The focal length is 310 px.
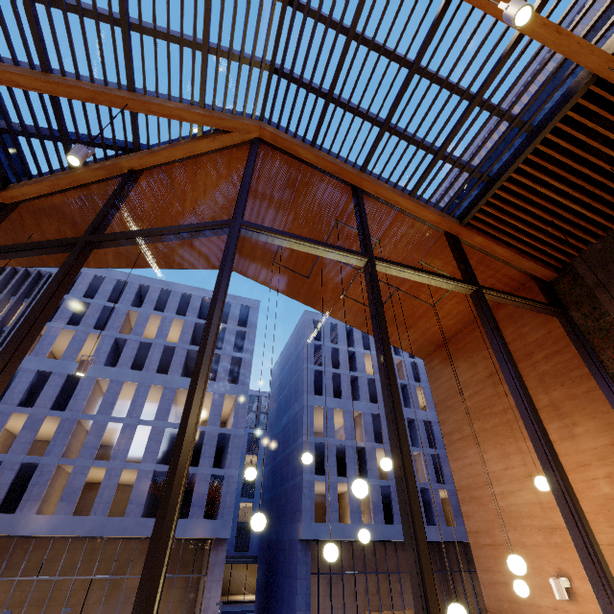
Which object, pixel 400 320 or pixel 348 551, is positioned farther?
pixel 348 551

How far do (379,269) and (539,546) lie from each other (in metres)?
5.53

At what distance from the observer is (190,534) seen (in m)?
20.5

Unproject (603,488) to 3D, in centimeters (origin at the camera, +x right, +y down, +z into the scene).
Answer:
(446, 273, 461)

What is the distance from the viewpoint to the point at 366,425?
29.3 m

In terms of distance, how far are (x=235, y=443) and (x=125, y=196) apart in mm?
23496

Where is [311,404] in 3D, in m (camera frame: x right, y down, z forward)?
(0.40, 9.13, 28.80)

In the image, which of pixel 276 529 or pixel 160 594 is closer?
pixel 160 594

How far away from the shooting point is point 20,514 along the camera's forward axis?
1855 centimetres

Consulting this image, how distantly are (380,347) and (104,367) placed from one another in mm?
27653

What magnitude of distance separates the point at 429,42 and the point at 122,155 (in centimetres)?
525

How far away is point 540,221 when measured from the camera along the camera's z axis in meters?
5.59

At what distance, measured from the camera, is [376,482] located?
26.5 metres

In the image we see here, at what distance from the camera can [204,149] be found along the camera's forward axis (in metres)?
5.58

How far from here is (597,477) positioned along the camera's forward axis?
15.5 ft

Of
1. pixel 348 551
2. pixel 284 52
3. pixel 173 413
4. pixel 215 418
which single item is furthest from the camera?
pixel 348 551

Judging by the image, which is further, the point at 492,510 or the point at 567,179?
the point at 492,510

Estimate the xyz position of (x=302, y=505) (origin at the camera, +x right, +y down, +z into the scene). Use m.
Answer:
(-0.33, 15.30, 23.70)

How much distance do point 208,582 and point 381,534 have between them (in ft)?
42.7

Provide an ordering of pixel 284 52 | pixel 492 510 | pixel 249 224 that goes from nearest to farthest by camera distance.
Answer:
pixel 249 224, pixel 284 52, pixel 492 510

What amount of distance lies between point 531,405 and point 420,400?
37.1m

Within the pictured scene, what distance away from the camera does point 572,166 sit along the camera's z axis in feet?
16.0

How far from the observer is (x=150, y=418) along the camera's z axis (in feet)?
101
